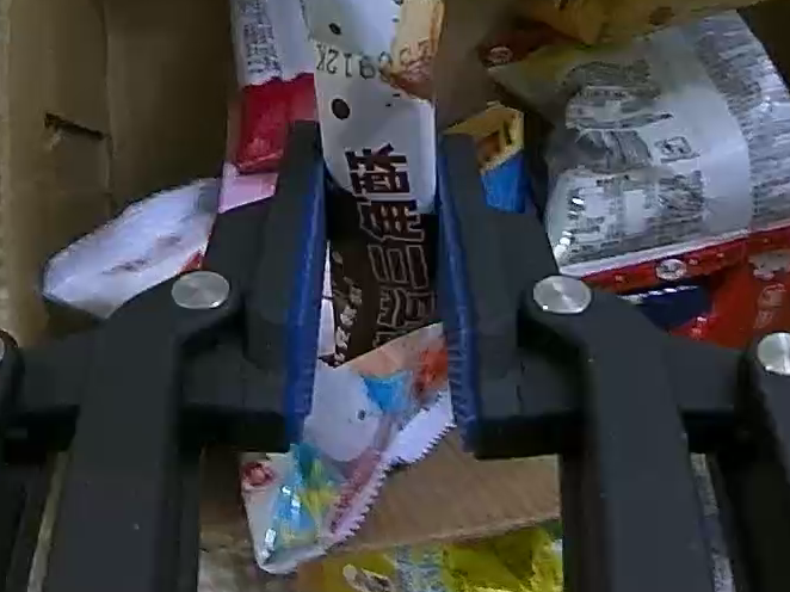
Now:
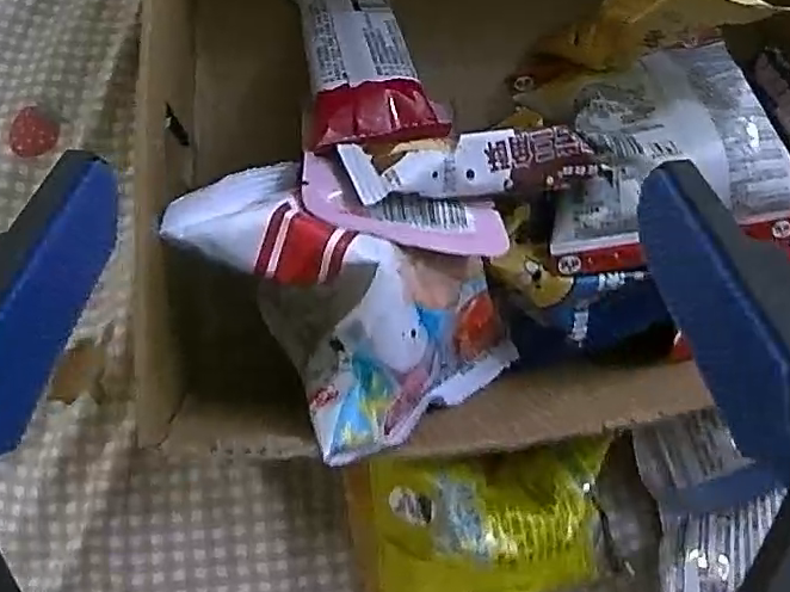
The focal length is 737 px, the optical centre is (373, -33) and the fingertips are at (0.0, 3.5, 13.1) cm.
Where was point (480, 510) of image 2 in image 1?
[447, 587]
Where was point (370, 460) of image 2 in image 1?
[316, 560]
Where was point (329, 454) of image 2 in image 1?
[266, 559]
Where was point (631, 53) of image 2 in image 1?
[633, 27]
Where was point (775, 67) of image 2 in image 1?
out of view
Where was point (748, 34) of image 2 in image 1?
[772, 7]
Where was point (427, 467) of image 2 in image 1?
[385, 551]
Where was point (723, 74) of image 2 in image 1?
[739, 49]
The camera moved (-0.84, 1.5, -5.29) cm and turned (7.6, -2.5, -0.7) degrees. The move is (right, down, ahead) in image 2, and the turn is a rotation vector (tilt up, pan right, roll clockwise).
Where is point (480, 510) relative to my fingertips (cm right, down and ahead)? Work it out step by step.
Match in image 1: (447, 587)
Lens distortion: too large to triangulate
Depth by eye ≈ 16.1 cm
Right of the camera ≈ 2.9 cm
Down from the camera ≈ 15.0 cm
From the fingertips = (right, down, depth) − fingertips = (2.9, 15.0, 16.1) − (0.0, 3.5, 13.1) = (2.9, 11.5, 3.0) cm
Would closing now pinch that exact spot? no
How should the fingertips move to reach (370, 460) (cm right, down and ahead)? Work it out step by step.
Match in image 1: (316, 560)
Lens distortion: too large to triangulate
Depth by eye ≈ 15.3 cm
Right of the camera ≈ -0.1 cm
Down from the camera ≈ 12.2 cm
From the fingertips = (right, down, depth) − fingertips = (-0.1, 12.2, 15.3) − (0.0, 3.5, 13.1) = (-0.1, 8.7, 2.2) cm
Would closing now pinch that exact spot? no
